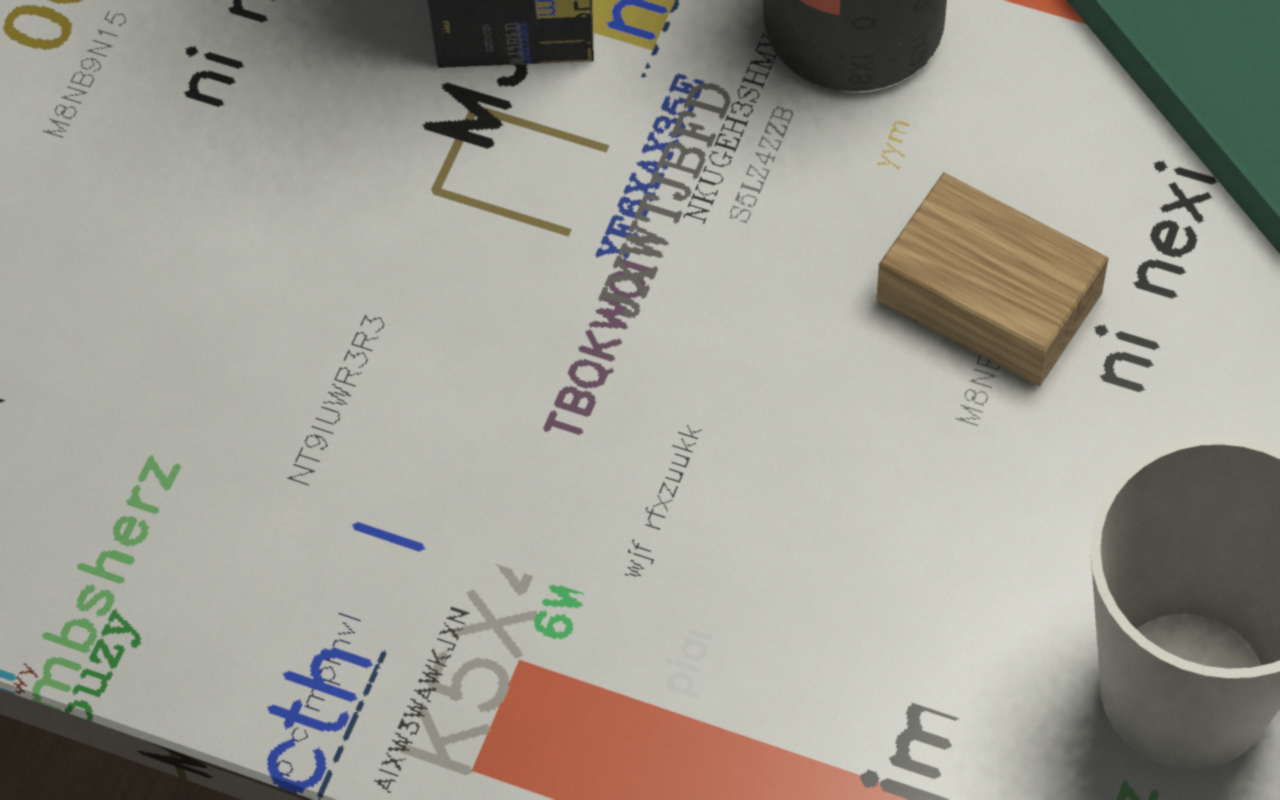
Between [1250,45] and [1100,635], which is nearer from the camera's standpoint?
[1100,635]

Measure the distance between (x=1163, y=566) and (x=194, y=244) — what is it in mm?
361

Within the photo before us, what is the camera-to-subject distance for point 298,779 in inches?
42.48

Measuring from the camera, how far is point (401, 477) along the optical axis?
1.130m

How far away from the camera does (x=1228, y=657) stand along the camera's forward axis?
1.084 meters

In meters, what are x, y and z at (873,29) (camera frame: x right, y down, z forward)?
(0.082, -0.129, 1.158)

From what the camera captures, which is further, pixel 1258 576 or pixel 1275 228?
pixel 1275 228

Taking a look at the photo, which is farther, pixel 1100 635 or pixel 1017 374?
pixel 1017 374

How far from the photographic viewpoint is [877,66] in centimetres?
117.9

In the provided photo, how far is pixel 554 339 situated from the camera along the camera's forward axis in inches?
45.41

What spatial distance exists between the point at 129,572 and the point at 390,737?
0.357 ft

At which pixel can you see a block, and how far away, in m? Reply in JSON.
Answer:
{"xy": [991, 278], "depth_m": 1.129}

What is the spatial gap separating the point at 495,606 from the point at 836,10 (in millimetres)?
239

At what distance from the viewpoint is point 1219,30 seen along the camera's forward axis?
1202 millimetres

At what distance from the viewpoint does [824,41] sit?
3.833 ft

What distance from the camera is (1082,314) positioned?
114.1 centimetres

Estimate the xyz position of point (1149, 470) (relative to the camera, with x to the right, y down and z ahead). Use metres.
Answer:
(0.156, 0.022, 1.013)

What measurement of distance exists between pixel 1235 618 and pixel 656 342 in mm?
221
